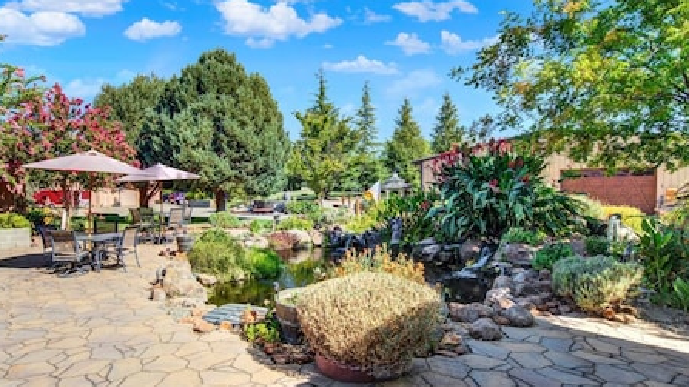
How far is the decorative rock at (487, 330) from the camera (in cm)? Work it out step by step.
Opposite edges: (468, 329), (502, 330)
True span ~ 34.3 cm
Apparent span = sqrt((502 - 468)**2 + (330 - 329)**2) = 34 px
Focal length ~ 430 px
Depth = focal length * true span / apparent span = 430 * 34.3 / 34 = 433.8 cm
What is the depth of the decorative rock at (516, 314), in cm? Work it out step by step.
Opposite edges: (502, 315), (533, 315)
True span ~ 34.4 cm
Apparent span = 533 - 502 = 31 px
Depth = focal length * true span / apparent span = 430 * 34.4 / 31 = 477.2 cm
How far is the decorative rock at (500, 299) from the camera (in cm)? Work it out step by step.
Opposite edges: (484, 303), (516, 303)
True span ~ 41.2 cm
Apparent span = 516 - 484 = 32 px
Depth = focal length * true span / apparent span = 430 * 41.2 / 32 = 553.6 cm
